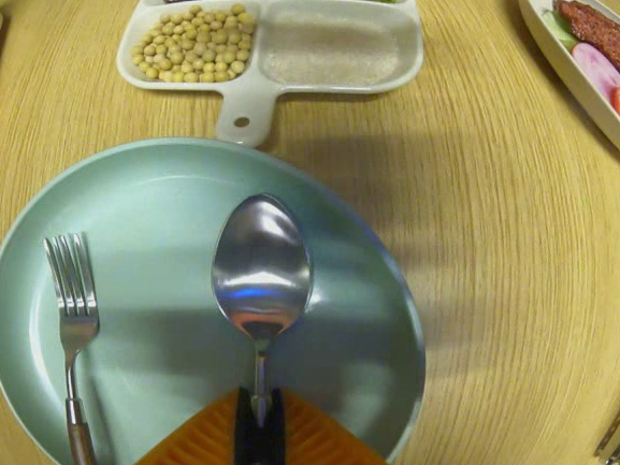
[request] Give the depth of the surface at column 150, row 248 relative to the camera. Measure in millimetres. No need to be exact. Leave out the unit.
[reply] 150
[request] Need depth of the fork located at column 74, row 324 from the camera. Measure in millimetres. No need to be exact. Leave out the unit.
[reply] 141
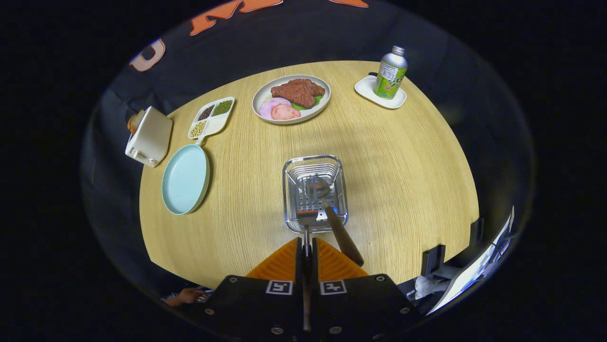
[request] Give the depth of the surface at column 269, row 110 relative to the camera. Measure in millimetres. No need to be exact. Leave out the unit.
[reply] 336
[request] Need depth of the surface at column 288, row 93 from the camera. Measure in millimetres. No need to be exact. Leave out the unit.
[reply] 337
